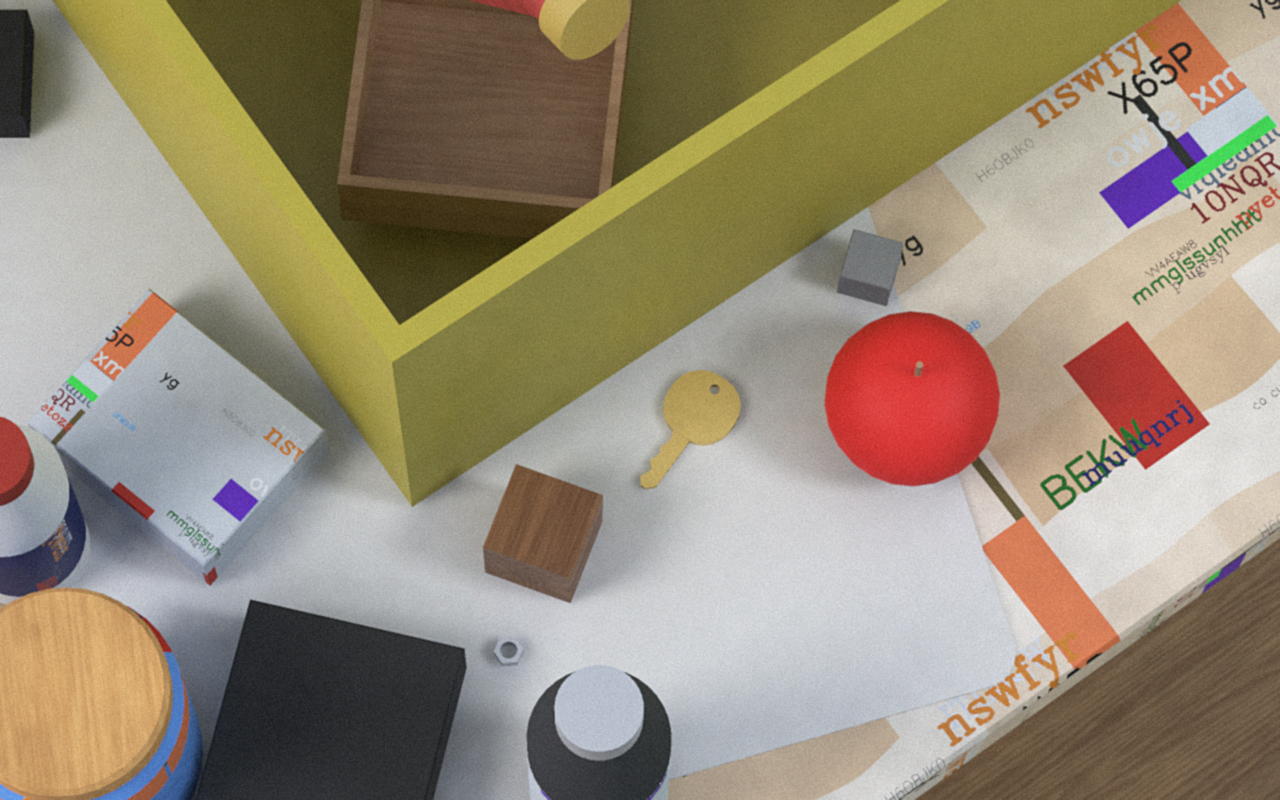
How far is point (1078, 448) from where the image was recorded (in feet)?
5.37

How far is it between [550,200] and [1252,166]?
28.0 cm

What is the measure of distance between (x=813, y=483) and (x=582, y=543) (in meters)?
0.10

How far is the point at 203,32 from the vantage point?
1.68m

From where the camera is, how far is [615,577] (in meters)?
1.62

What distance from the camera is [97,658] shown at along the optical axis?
1.50m

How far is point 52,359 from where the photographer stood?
64.64 inches

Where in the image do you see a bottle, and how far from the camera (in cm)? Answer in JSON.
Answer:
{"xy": [599, 739], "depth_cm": 145.6}

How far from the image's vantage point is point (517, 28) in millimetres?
1654

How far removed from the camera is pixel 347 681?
61.96 inches

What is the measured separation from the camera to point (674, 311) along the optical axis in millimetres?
1621

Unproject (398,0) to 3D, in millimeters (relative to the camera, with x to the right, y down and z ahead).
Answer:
(-92, -152, 1654)

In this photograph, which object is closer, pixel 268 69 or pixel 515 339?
pixel 515 339

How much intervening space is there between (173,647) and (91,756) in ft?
0.40

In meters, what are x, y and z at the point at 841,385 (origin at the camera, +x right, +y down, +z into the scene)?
(0.074, -0.005, 1.592)

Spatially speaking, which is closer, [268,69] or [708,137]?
[708,137]

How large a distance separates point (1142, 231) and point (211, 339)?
35.8 centimetres

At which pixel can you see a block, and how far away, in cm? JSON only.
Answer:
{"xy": [543, 533], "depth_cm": 158.7}

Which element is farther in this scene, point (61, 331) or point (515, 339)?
point (61, 331)
